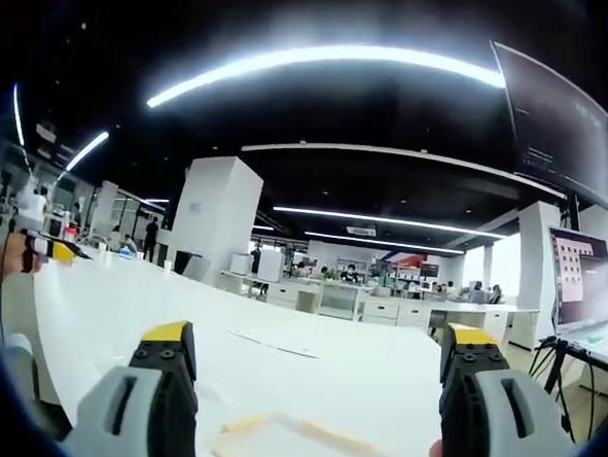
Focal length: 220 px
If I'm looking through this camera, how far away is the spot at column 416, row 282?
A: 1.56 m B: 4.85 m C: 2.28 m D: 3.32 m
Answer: B
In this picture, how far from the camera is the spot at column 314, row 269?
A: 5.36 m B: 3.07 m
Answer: A
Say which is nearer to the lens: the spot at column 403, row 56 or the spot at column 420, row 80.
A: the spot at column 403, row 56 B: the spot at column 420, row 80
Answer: A
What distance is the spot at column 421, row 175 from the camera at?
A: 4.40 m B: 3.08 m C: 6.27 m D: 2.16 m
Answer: B
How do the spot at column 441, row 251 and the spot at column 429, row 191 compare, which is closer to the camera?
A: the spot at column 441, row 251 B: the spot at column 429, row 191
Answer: B
